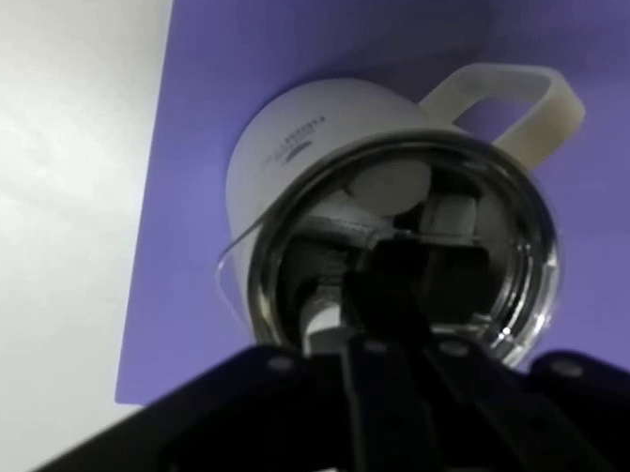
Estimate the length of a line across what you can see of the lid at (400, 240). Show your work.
True size ≈ 8.1 cm
Opposite edges: (249, 229), (557, 253)
Size in the image = sqrt((557 - 249)^2 + (253 - 229)^2) = 309 px
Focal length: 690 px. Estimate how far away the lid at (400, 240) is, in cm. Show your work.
Depth = focal length * true size / size in the image = 690 * 8.1 / 309 = 18.1 cm
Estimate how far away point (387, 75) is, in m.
0.261
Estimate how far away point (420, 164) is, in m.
0.178
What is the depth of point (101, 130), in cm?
25.9
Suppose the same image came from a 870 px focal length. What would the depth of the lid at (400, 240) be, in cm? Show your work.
Depth = focal length * true size / size in the image = 870 * 8.1 / 309 = 22.8 cm
